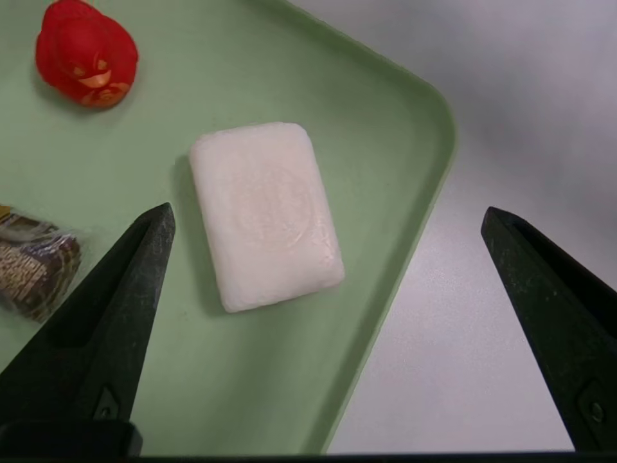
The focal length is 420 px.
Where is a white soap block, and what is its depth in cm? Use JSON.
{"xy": [267, 216], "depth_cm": 18.9}
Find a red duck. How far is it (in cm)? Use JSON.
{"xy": [85, 55], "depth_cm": 17.7}
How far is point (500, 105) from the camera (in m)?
0.255
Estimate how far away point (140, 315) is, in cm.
9.3
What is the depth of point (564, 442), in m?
0.224
